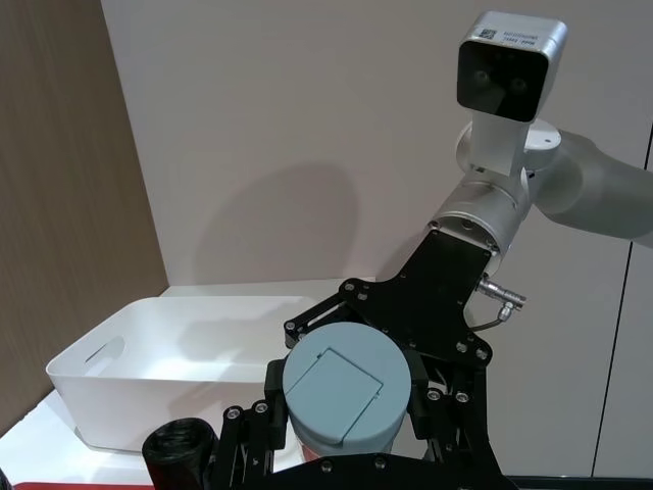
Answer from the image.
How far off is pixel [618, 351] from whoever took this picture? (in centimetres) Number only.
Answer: 88.2
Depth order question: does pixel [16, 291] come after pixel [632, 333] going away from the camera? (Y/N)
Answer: N.
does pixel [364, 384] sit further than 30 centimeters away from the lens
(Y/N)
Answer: N.
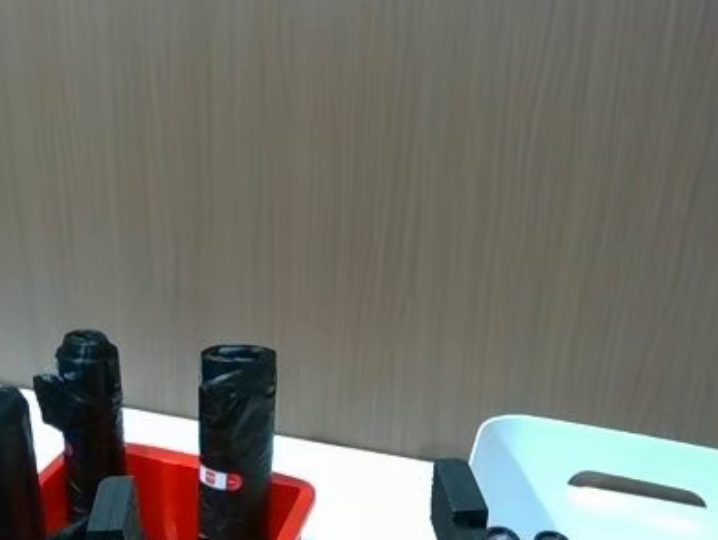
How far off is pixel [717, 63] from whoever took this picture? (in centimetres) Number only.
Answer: 48.7
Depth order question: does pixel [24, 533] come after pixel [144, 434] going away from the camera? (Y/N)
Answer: N.
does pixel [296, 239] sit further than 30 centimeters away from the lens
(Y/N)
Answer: Y.
